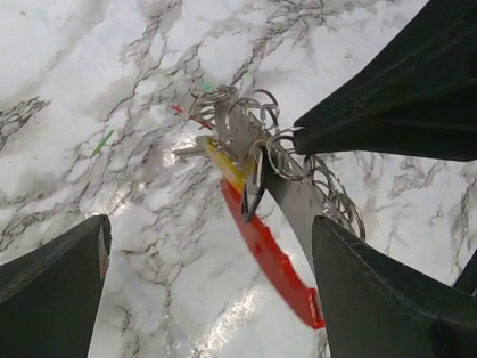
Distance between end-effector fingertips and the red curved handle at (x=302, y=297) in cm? ~8.8 centimeters
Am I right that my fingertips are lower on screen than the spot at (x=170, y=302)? no
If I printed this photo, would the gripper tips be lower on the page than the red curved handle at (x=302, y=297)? no
